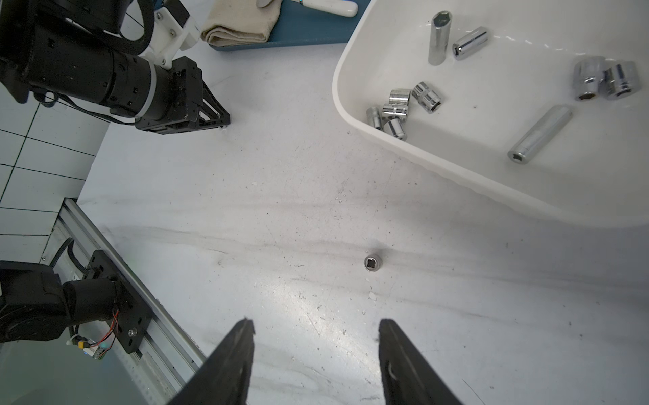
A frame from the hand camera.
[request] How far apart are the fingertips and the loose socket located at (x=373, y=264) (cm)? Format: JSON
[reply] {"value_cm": 13.9}
